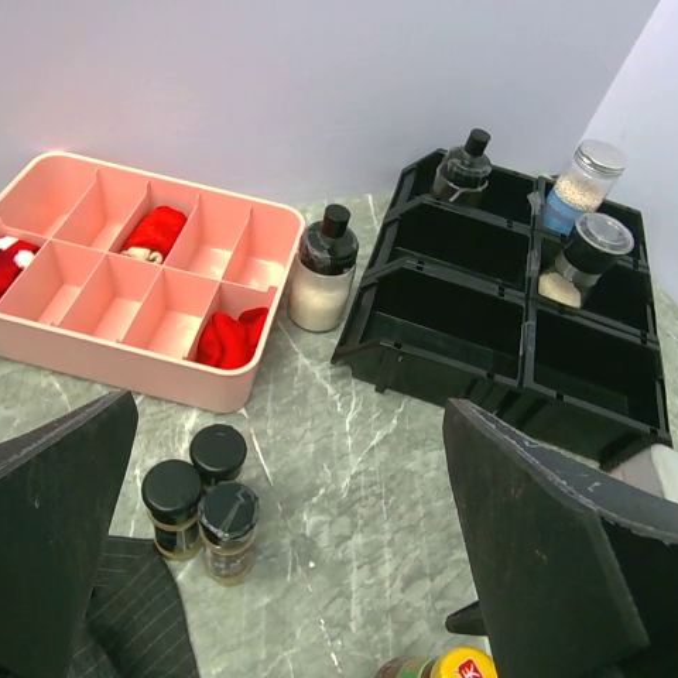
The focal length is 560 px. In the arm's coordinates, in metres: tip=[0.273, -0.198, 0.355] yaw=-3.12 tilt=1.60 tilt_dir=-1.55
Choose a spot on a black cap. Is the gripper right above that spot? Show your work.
Black cap: pixel (219, 445)
Where the gripper would land: (228, 665)
Gap right in the image ≈ -0.023 m
Gap up in the image ≈ 0.120 m
Image right, in the arm's axes = (cos(yaw), sin(yaw)) = (cos(-3.12), sin(-3.12)) = (-1.000, -0.022)
Image up, in the arm's axes = (-sin(yaw), cos(yaw)) = (0.022, -1.000)
Move = gap right * image right + gap up * image up = -0.023 * (-1.000, -0.022) + 0.120 * (0.022, -1.000) = (0.026, -0.119) m
New position = tip + move = (0.273, -0.198) + (0.026, -0.119) = (0.299, -0.317) m
Distance to move = sqrt(0.026^2 + (-0.119)^2) = 0.122 m
Lined up (within 0.02 m)? 0.122 >= 0.02, so no
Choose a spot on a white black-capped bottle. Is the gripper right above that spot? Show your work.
White black-capped bottle: pixel (329, 246)
Where the gripper would land: (228, 665)
Gap right in the image ≈ 0.056 m
Gap up in the image ≈ 0.334 m
Image right, in the arm's axes = (cos(yaw), sin(yaw)) = (cos(-3.12), sin(-3.12)) = (-1.000, -0.022)
Image up, in the arm's axes = (-sin(yaw), cos(yaw)) = (0.022, -1.000)
Move = gap right * image right + gap up * image up = 0.056 * (-1.000, -0.022) + 0.334 * (0.022, -1.000) = (-0.049, -0.335) m
New position = tip + move = (0.273, -0.198) + (-0.049, -0.335) = (0.224, -0.533) m
Distance to move = sqrt((-0.049)^2 + (-0.335)^2) = 0.339 m
Lined up (within 0.02 m)? 0.339 >= 0.02, so no
